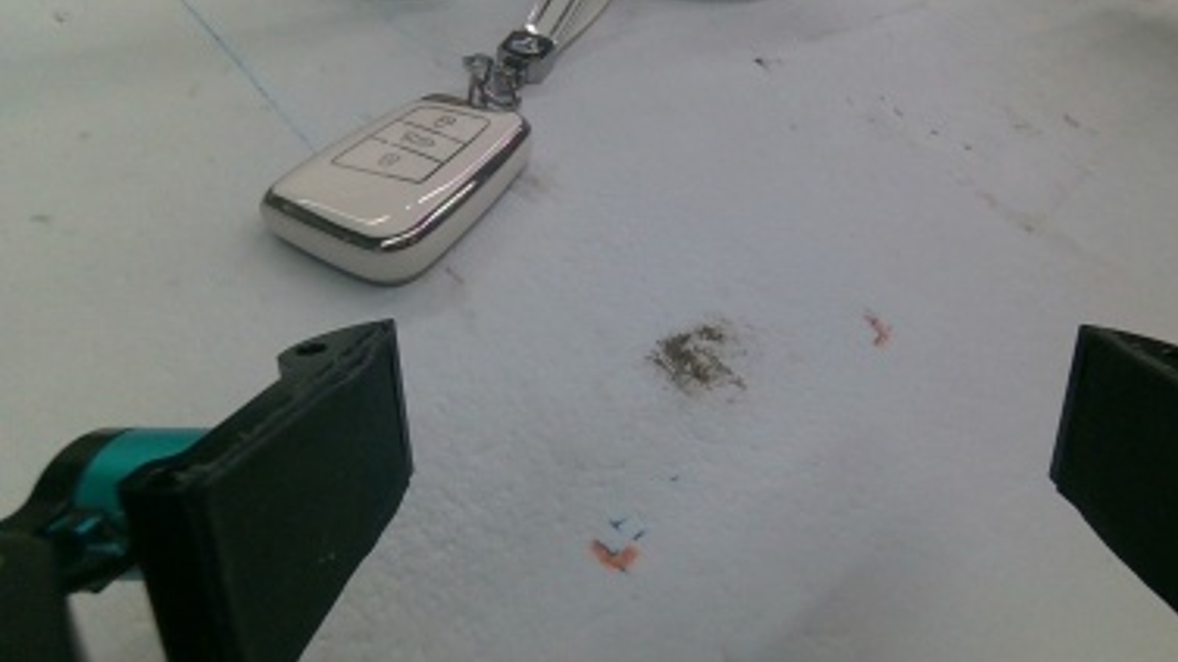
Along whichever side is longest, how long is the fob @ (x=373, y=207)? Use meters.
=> roughly 0.067 meters
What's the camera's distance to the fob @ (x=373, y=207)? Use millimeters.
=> roughly 160 millimeters
